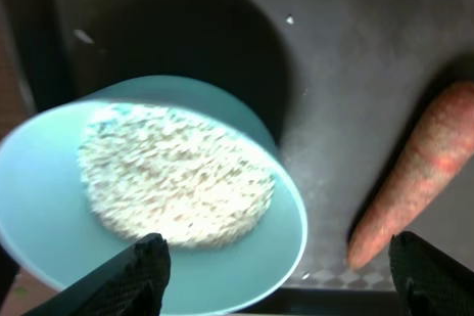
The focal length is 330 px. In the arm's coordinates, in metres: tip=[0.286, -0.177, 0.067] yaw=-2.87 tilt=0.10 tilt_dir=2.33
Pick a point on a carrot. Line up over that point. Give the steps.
Carrot: pixel (451, 132)
Where the gripper would land: (268, 128)
Gap right in the image ≈ 0.074 m
Gap up in the image ≈ 0.008 m
Image right, in the arm's axes = (cos(yaw), sin(yaw)) = (cos(-2.87), sin(-2.87)) = (-0.963, -0.268)
Image up, in the arm's axes = (-sin(yaw), cos(yaw)) = (0.268, -0.963)
Move = gap right × image right + gap up × image up = 0.074 × (-0.963, -0.268) + 0.008 × (0.268, -0.963) = (-0.069, -0.028) m
New position = tip + move = (0.286, -0.177) + (-0.069, -0.028) = (0.217, -0.205) m
Length of the move = √((-0.069)² + (-0.028)²) = 0.074 m
Lined up already (within 0.02 m)? 0.074 ≥ 0.02, so no
